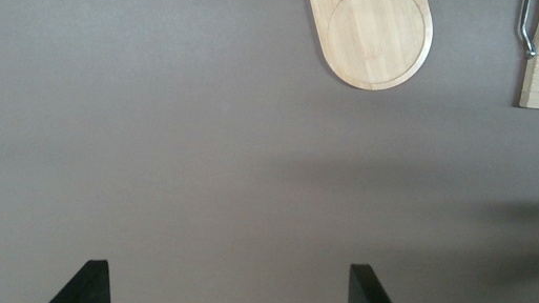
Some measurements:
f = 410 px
The distance separating the board located at 372,19 from the fingertips is 41.9 centimetres.
